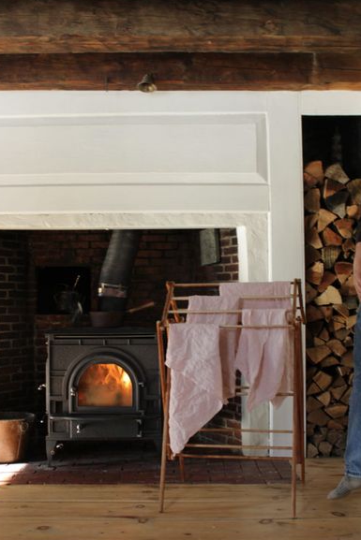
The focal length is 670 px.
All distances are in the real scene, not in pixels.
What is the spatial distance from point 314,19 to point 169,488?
255 centimetres

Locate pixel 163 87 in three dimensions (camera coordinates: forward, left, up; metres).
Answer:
(4.04, 0.10, 1.10)

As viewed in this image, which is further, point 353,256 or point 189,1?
point 353,256

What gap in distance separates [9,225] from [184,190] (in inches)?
43.2

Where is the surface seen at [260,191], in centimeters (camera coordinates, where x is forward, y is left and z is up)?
(409, -49, 48)

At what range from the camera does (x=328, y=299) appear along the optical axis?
4083mm

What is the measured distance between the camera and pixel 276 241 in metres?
4.07

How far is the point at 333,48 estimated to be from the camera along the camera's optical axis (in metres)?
3.61

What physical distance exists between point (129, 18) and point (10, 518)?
8.26 feet

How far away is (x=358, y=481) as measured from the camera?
10.4ft

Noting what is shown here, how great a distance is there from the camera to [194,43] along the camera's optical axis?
3.55 metres

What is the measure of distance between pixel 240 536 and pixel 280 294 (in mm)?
1194

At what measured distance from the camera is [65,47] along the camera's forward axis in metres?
3.60

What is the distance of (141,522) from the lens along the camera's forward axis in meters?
2.96

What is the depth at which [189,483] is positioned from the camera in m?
3.57

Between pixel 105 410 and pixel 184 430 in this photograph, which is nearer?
pixel 184 430

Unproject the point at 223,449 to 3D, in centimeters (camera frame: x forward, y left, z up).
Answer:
(433, -28, -117)

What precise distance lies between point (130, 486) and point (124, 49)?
2.35 meters

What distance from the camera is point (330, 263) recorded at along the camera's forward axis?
4.13 m

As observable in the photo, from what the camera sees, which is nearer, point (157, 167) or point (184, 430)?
point (184, 430)

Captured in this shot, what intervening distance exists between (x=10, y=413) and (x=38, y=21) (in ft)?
7.83
